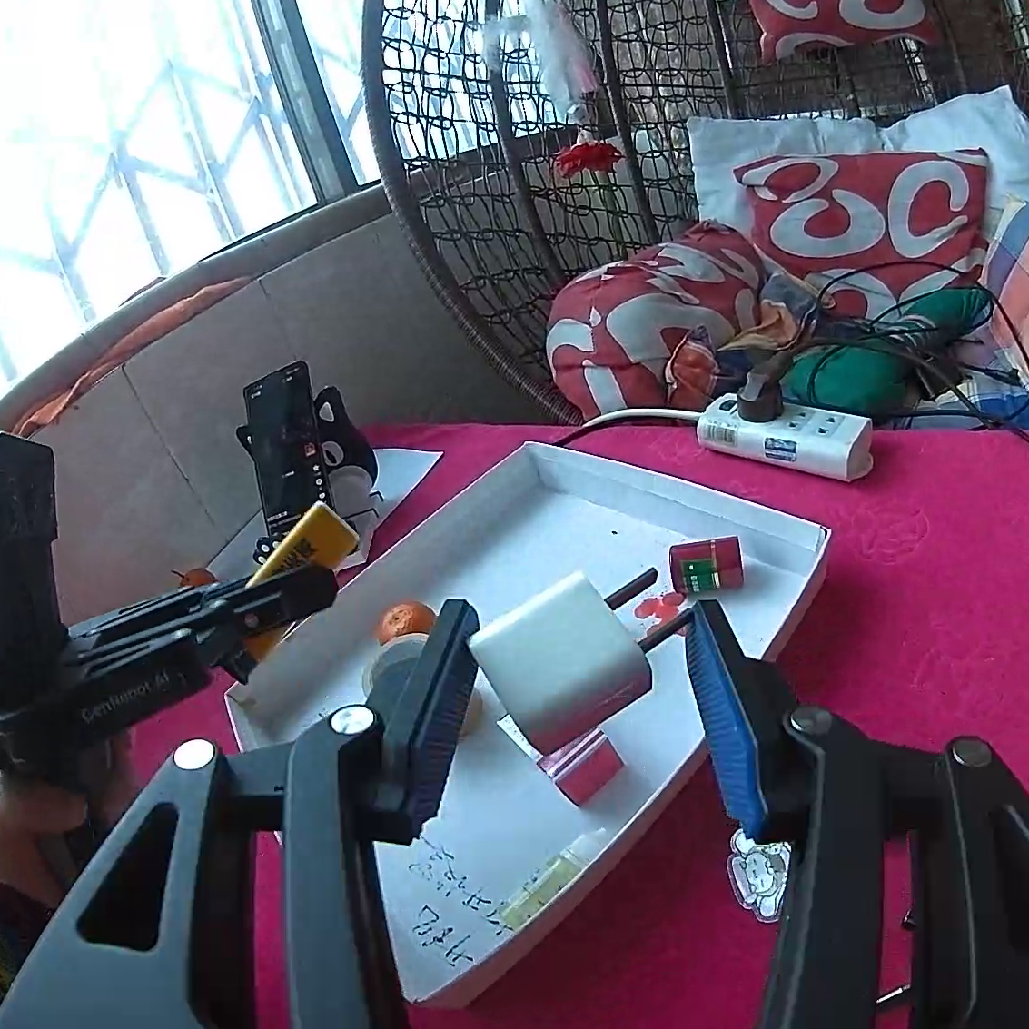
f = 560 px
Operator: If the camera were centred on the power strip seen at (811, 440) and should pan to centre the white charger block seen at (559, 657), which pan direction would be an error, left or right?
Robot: Right
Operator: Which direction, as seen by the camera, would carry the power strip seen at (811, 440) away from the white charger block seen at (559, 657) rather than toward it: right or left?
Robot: Right
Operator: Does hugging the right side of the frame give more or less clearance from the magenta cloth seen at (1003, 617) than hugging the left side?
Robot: Less
